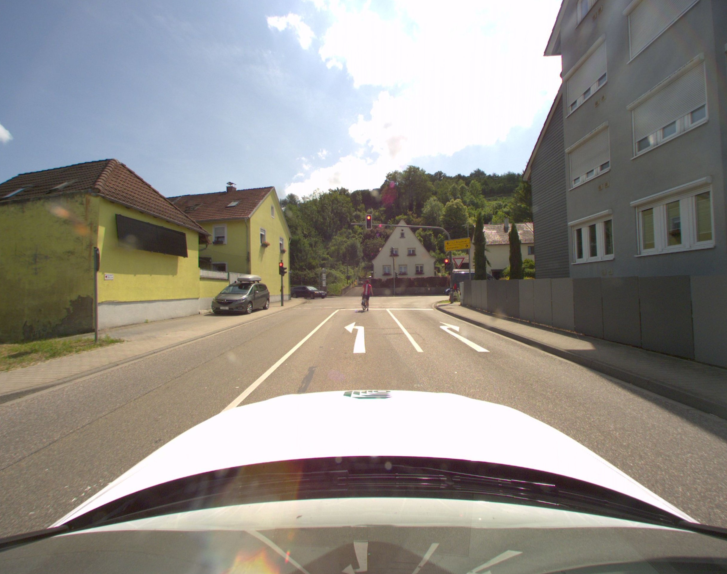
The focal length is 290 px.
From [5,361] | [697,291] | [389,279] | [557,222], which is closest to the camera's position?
[697,291]

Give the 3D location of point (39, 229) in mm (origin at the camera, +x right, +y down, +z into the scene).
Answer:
(-11313, -1997, 10025)

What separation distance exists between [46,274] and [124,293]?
2461mm

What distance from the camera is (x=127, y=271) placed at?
1050 centimetres

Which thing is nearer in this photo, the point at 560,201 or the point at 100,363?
the point at 100,363

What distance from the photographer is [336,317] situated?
1259cm

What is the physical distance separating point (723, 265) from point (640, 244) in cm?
200

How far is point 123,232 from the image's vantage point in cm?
1022

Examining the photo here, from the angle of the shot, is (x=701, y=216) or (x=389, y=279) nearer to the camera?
(x=701, y=216)

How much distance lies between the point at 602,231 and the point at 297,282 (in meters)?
39.5

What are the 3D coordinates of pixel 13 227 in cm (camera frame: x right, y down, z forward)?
(-1268, -213, 1038)

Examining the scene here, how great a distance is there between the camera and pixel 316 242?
64210 millimetres

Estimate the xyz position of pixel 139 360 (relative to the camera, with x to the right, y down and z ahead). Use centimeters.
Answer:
(-469, 151, 608)

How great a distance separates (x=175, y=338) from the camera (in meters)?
8.39

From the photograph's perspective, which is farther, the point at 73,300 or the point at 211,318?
the point at 211,318

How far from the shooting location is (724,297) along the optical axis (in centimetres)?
445

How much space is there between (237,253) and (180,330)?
1173cm

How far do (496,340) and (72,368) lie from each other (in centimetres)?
902

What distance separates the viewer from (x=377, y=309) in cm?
1605

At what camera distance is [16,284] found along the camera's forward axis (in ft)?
33.9

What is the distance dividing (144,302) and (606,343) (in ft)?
48.2

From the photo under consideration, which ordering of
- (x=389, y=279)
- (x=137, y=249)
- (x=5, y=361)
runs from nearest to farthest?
(x=5, y=361) → (x=137, y=249) → (x=389, y=279)

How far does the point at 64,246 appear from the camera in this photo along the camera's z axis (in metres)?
9.72
